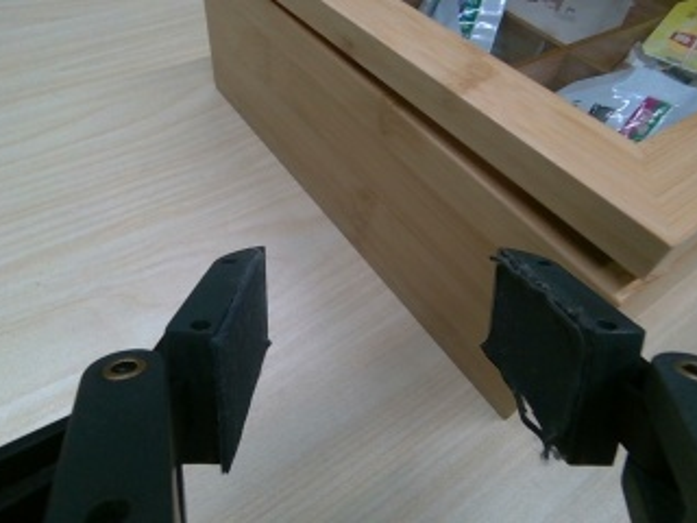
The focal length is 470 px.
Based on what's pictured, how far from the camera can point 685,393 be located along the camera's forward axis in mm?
61

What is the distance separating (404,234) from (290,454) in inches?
3.23

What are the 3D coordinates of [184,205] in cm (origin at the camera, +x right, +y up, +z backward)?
(-7.4, 2.5, -21.0)

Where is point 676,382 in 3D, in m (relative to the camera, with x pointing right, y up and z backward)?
(0.044, -0.016, -0.063)

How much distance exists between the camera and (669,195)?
102 mm

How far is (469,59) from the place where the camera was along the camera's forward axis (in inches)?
5.21

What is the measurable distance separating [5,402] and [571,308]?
0.556ft

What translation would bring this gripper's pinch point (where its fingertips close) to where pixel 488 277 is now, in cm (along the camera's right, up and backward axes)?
(3.3, 0.3, -2.4)

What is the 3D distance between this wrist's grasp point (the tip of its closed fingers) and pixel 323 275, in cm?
8.2

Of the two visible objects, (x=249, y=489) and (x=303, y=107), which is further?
(x=303, y=107)

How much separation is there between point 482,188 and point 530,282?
0.159ft

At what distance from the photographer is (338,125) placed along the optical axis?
0.571 ft

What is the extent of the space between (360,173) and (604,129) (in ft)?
0.272

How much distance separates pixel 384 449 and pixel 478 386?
4.0 centimetres

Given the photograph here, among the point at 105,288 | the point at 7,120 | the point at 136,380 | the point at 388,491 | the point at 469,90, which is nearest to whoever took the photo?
the point at 136,380

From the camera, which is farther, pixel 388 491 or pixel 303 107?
pixel 303 107

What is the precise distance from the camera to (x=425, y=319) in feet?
0.583

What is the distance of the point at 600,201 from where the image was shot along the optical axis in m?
0.100

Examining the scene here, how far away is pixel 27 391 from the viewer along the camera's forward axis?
0.154 m

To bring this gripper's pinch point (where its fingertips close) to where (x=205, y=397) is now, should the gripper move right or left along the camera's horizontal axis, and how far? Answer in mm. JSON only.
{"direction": "left", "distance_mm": 29}

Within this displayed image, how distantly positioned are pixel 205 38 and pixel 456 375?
0.263 m

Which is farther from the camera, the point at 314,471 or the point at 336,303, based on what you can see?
the point at 336,303

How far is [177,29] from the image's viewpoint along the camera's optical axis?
30.7 cm

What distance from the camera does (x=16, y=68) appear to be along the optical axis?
26.5cm

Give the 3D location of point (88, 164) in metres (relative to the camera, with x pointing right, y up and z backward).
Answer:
(-0.123, 0.046, -0.221)

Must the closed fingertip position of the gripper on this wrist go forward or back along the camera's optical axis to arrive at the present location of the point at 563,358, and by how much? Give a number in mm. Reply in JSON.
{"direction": "back", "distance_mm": 39}

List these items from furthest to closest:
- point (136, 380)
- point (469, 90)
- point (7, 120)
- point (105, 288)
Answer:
point (7, 120) → point (105, 288) → point (469, 90) → point (136, 380)
